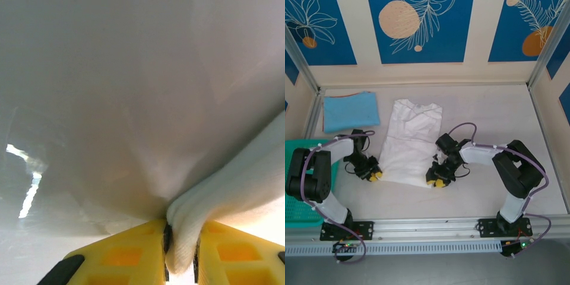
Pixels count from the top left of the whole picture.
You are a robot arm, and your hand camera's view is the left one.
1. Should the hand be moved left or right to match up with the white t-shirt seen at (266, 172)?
right
